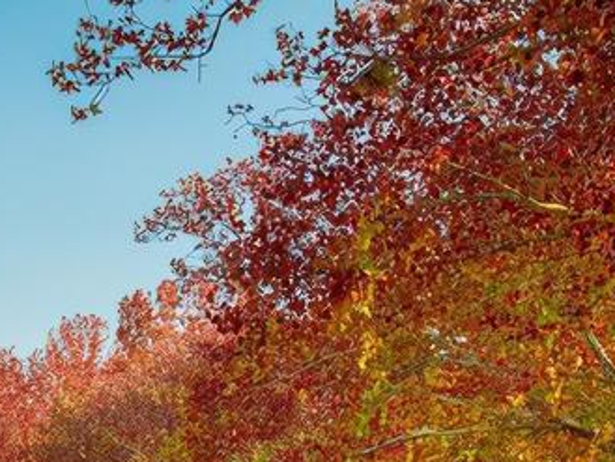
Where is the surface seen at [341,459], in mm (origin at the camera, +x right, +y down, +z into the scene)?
(480, 3266, 19554)

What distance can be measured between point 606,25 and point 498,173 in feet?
16.0

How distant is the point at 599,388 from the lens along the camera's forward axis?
18.9m

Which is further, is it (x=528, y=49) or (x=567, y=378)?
(x=567, y=378)

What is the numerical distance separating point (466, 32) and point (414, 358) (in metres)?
7.24

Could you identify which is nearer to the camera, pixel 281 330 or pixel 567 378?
pixel 281 330

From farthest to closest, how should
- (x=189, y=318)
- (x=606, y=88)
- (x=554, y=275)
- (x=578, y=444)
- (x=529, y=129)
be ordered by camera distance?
(x=189, y=318) > (x=578, y=444) > (x=554, y=275) > (x=529, y=129) > (x=606, y=88)

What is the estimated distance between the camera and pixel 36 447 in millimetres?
38237

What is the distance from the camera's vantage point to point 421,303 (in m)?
13.6

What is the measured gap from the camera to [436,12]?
9.24 metres

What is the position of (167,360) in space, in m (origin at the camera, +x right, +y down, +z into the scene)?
(-3.91, 3.60, 37.96)

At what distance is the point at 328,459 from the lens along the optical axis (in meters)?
19.7

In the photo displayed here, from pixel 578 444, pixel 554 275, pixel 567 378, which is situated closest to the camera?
pixel 554 275

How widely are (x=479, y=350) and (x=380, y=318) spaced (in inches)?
153

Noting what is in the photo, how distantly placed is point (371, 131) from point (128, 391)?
2657 cm

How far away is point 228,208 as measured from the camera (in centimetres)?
2037

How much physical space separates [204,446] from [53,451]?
20.7m

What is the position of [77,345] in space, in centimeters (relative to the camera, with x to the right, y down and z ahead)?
(-809, 401, 4773)

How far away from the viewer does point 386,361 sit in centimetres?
1546

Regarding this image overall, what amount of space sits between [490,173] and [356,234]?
1.55m

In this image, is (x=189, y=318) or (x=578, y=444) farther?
(x=189, y=318)

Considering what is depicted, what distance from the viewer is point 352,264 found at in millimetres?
11324

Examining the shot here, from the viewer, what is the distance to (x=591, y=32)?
812cm
